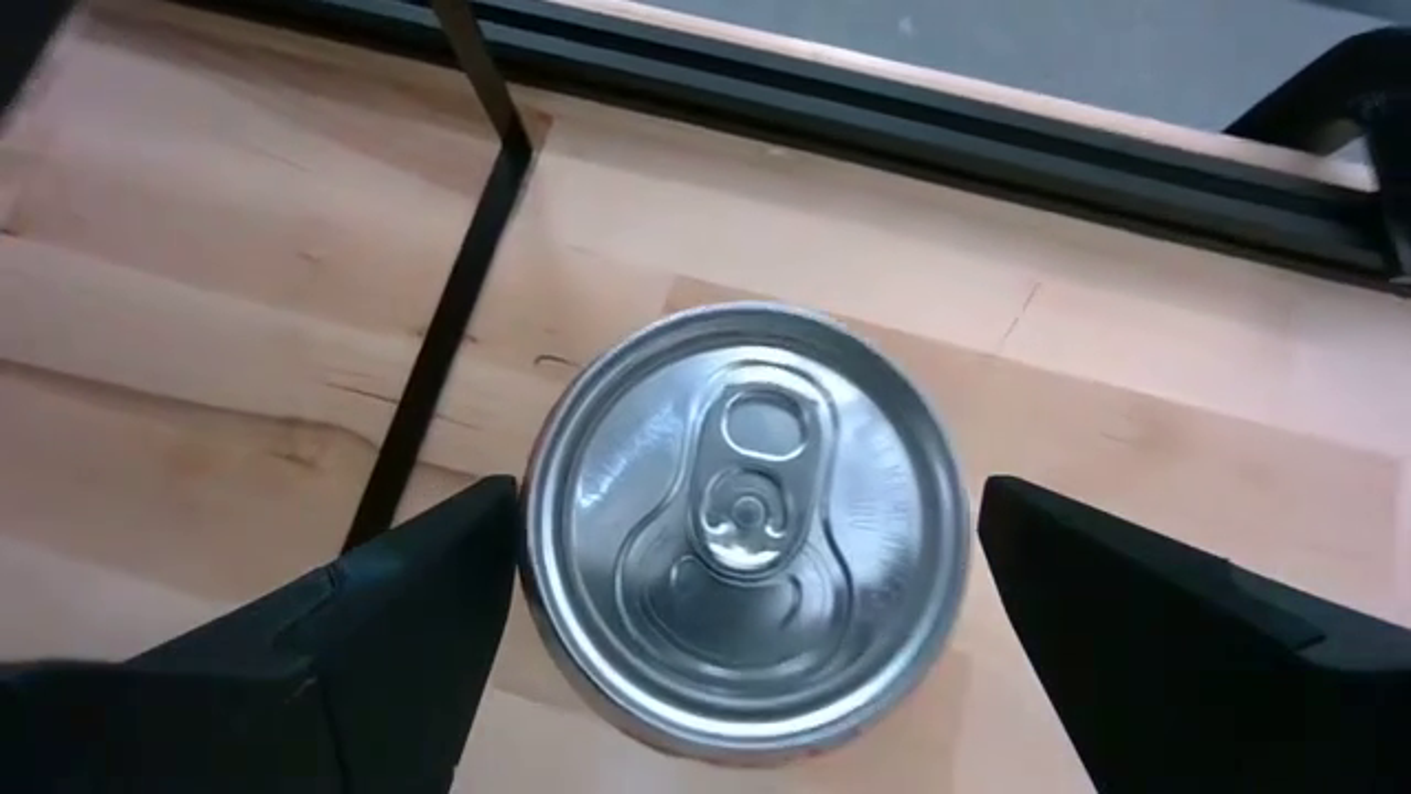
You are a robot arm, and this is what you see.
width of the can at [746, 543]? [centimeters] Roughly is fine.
6
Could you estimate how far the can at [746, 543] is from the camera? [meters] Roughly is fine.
0.09
